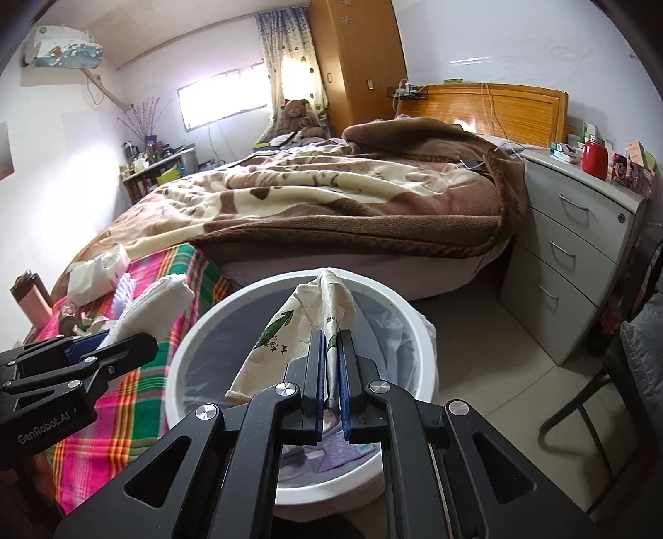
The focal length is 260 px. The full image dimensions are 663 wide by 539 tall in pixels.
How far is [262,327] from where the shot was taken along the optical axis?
0.291m

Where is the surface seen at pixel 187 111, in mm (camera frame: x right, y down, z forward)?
(-1402, -1667, 1921)

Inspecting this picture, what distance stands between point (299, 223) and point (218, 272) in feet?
0.623

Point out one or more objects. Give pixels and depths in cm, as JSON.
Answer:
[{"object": "crumpled cream wrapper", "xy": [298, 328], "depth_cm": 13.9}]

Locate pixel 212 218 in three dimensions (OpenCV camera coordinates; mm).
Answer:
(-326, -165, 681)

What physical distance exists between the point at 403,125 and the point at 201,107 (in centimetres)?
220.4

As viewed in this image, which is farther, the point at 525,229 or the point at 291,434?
the point at 525,229

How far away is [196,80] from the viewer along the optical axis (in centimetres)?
175.7

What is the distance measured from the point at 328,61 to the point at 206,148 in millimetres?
1462

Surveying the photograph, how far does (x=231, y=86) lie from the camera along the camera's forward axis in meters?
1.908

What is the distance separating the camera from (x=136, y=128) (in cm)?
177.5

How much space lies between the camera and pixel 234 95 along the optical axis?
1.977 metres

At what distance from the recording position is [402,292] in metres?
0.592

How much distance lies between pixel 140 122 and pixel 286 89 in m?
1.578

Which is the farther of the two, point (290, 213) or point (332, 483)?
point (290, 213)

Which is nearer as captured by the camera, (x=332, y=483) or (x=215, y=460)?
(x=215, y=460)

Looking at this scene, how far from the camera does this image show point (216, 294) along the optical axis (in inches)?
17.53

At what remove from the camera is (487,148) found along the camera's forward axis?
64.8 cm
